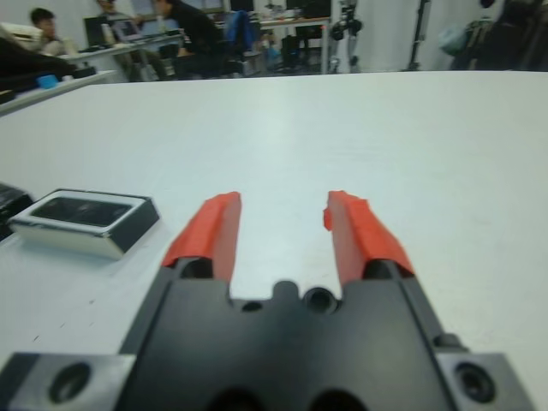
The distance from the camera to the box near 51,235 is 18.6cm.
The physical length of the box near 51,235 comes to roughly 10.9cm.
